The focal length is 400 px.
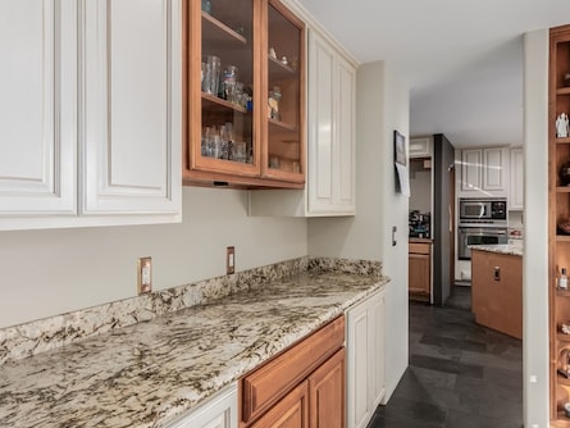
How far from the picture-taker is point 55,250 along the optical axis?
126 centimetres

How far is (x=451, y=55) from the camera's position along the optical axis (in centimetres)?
265

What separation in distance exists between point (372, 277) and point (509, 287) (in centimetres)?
243

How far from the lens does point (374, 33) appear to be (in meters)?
2.31

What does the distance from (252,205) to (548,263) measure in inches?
69.6

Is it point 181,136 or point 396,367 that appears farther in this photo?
point 396,367

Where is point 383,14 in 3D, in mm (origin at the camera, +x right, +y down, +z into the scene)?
(515, -1042, 2075)

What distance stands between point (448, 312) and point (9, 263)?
5.11m

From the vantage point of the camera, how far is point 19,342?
3.77 feet

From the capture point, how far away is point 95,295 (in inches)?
54.5

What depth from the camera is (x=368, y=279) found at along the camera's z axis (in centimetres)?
256

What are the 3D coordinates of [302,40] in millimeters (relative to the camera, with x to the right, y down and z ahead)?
(94, -916, 2092)

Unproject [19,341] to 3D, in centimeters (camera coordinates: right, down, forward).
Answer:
(-76, 37, 115)

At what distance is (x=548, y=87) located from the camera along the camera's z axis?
2336 mm

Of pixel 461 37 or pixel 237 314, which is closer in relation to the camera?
pixel 237 314

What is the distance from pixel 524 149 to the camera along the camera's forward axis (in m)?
2.41

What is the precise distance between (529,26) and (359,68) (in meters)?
1.03

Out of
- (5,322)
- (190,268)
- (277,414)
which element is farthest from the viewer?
(190,268)

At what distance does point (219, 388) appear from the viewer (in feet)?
3.66

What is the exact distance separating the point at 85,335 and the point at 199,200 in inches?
30.8

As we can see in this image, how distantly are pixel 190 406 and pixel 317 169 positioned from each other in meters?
1.50

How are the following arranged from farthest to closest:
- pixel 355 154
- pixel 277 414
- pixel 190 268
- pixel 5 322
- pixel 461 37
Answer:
1. pixel 355 154
2. pixel 461 37
3. pixel 190 268
4. pixel 277 414
5. pixel 5 322
